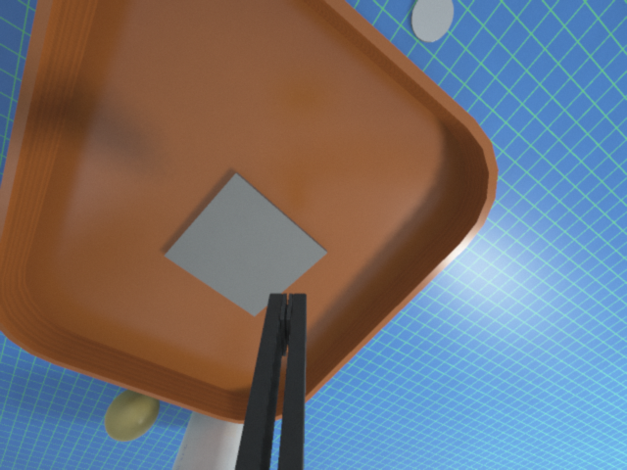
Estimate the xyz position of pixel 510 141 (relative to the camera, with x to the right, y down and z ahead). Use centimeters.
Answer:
(12.8, -6.1, 17.6)

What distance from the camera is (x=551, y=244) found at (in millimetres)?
212

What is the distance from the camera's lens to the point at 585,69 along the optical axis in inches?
6.28

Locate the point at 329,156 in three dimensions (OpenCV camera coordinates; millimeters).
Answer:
(10, -51, 174)

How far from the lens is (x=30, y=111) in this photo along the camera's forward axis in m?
0.136

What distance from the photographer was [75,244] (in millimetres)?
195

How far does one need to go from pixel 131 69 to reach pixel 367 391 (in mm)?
328

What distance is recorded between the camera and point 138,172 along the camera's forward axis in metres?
0.174

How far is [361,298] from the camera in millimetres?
225

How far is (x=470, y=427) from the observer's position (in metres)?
0.318

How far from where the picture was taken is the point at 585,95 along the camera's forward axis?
16.6 cm

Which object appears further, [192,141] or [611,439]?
[611,439]

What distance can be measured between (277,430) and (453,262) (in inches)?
10.54

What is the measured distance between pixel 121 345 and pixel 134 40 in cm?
23.4

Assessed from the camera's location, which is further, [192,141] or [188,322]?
[188,322]

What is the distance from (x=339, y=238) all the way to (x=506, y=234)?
5.03 inches
